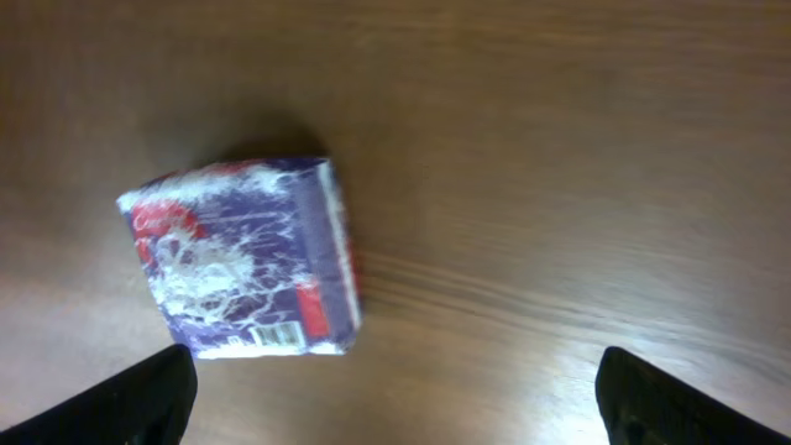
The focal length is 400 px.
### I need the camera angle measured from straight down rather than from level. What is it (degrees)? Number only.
21

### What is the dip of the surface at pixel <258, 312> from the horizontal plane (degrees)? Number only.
4

